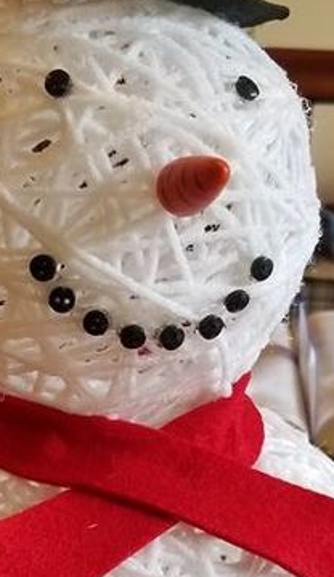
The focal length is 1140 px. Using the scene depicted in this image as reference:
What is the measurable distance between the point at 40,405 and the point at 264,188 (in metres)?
0.09

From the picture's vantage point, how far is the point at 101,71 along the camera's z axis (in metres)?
0.30

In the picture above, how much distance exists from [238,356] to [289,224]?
40 mm

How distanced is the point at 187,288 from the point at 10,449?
0.24 feet

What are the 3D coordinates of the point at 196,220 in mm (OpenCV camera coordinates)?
(8, -17, 302)

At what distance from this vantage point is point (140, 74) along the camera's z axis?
30cm

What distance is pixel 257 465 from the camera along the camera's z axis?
0.35 m

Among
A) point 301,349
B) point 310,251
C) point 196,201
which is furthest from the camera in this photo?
point 301,349

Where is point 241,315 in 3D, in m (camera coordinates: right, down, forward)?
(0.02, 0.01, 0.32)

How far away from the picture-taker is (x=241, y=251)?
31 cm

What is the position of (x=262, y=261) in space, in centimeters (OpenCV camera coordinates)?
(3, -1, 31)

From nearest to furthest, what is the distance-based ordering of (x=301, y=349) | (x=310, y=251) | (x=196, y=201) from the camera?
(x=196, y=201), (x=310, y=251), (x=301, y=349)

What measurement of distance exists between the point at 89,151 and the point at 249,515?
0.36ft

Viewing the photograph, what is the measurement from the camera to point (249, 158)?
310 mm

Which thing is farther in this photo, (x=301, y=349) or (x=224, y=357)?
(x=301, y=349)

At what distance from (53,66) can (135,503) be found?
12 centimetres

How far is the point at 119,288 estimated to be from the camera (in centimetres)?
29

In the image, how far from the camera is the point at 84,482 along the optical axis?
0.32 m

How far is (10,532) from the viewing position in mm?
310

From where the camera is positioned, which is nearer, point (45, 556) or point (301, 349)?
point (45, 556)

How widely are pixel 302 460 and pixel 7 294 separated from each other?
12cm

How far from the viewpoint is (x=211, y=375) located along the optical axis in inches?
12.8
